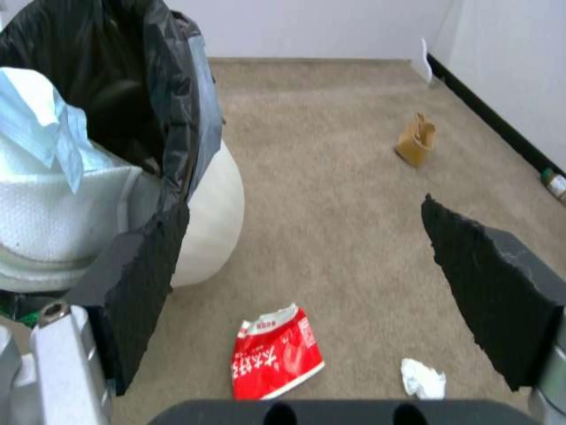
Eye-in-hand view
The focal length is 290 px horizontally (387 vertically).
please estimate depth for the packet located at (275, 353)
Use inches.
about 18.9 in
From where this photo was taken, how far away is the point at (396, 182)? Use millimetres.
about 882 mm
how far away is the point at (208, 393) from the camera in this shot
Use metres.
about 0.447 m
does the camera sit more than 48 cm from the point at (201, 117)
no
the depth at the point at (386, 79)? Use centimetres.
about 128.5 cm
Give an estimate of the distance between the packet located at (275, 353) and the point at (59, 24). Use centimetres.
about 43.8 cm
